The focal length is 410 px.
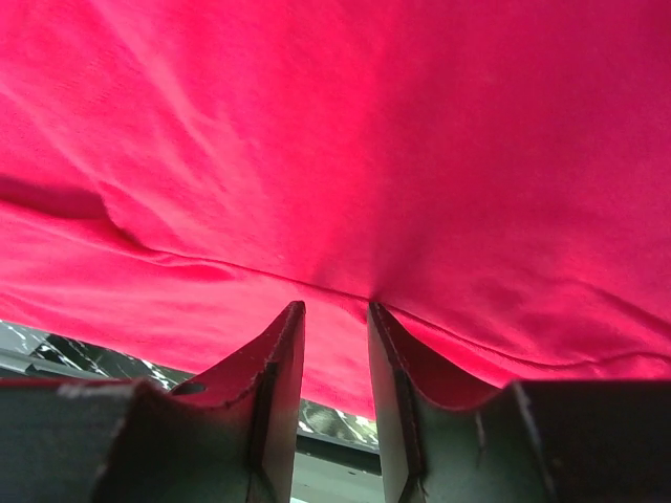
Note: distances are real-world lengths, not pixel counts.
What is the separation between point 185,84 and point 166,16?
17 millimetres

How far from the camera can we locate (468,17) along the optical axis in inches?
3.14

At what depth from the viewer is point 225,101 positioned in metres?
0.112

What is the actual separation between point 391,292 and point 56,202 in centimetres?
15.0

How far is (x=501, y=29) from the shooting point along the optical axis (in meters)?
0.079

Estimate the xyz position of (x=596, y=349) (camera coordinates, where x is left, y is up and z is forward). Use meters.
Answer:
(-0.078, -0.028, 0.123)

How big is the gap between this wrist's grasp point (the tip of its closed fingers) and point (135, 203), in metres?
0.086

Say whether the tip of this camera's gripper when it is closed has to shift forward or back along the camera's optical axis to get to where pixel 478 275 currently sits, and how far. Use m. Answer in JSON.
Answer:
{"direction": "back", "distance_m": 0.028}

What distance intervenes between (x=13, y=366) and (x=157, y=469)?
18.76 inches

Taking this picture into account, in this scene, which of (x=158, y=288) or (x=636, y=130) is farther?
(x=158, y=288)

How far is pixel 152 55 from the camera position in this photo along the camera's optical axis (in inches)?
4.34

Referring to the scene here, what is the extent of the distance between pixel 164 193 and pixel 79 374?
30.7 cm

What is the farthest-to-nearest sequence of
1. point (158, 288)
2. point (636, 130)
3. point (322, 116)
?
point (158, 288), point (322, 116), point (636, 130)

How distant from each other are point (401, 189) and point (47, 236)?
185 mm

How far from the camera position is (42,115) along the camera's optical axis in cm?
13.8

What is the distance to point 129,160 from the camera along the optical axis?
0.462 ft

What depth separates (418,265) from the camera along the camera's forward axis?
0.420ft

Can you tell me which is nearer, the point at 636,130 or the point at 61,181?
the point at 636,130

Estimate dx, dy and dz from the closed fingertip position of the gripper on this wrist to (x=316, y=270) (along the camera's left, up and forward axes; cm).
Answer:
(0.7, 1.4, 0.1)

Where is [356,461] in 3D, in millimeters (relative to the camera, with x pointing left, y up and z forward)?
(-12, -146, 290)

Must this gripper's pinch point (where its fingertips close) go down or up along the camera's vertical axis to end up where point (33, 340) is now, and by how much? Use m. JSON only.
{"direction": "down", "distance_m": 0.052}

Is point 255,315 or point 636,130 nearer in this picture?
point 636,130

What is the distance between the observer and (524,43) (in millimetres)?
80

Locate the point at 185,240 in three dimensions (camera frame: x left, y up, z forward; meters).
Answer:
(0.061, 0.006, 0.161)

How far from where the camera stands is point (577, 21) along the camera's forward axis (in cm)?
7.5

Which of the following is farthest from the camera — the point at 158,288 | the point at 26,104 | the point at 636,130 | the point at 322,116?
the point at 158,288

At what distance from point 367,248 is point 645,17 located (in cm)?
8.6
